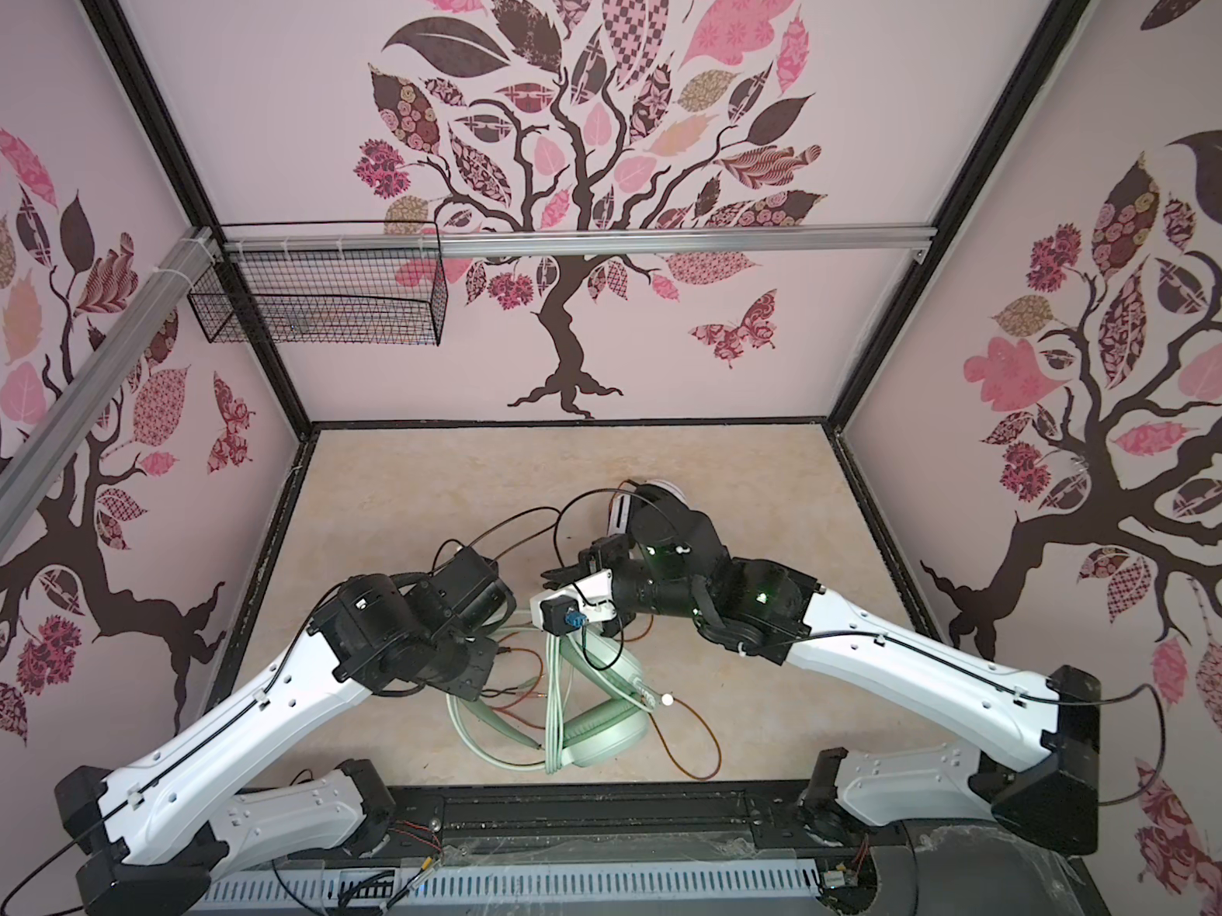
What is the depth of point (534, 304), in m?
1.064
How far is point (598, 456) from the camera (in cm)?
118.5
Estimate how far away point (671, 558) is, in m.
0.511
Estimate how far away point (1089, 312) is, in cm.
69.9
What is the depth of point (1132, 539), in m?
0.654
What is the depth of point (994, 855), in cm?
73.6
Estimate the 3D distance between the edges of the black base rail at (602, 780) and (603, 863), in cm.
9.7
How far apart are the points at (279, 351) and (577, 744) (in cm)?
92.1
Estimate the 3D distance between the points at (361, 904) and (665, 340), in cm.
103.1
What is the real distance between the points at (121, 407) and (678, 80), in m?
0.871
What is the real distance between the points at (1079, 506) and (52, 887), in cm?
109.0
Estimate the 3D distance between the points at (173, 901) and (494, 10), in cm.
98.2
